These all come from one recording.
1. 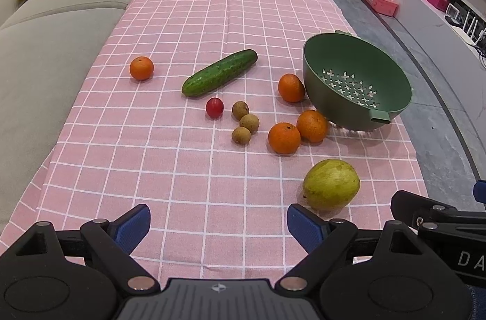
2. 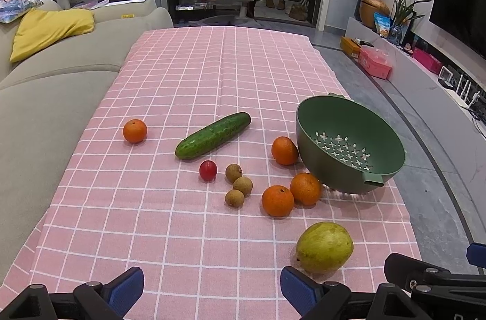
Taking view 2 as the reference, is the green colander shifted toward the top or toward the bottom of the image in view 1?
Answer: Toward the top
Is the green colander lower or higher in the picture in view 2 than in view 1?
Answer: Lower
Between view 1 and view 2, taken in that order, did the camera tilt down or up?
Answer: Up
